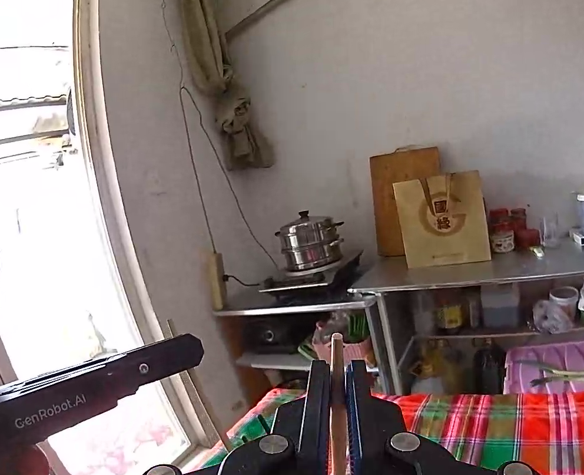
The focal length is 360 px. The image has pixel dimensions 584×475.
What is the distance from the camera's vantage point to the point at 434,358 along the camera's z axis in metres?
1.365

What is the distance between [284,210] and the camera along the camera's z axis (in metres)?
1.825

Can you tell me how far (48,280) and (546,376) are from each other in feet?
7.896

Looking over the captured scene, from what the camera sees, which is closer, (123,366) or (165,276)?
(123,366)

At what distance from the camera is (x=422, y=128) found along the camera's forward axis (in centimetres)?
141.8

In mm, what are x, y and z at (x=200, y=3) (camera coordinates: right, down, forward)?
(-495, -1201, 1531)

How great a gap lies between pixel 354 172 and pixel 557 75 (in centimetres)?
101.0

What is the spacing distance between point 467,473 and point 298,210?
1.737 meters

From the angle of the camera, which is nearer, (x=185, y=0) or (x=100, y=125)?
(x=100, y=125)

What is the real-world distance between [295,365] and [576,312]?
46.01 inches

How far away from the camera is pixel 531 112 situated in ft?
3.802

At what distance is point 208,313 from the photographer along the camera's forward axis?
1.522 m

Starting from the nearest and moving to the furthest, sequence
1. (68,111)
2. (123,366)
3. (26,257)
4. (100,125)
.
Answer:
(123,366) → (100,125) → (26,257) → (68,111)

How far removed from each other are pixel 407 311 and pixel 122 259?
3.789ft

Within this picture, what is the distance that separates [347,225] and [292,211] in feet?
0.948

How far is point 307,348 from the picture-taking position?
1.421m

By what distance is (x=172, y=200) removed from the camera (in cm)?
145.0

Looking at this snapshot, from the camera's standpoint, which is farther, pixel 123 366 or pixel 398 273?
pixel 398 273

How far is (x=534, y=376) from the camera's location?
3.171 ft

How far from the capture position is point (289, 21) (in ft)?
5.253

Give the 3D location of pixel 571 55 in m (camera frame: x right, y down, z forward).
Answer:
(1.077, -0.790, 1.001)

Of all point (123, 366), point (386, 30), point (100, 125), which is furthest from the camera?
point (386, 30)

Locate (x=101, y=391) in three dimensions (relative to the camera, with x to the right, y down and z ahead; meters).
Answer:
(-0.077, 0.057, 0.119)
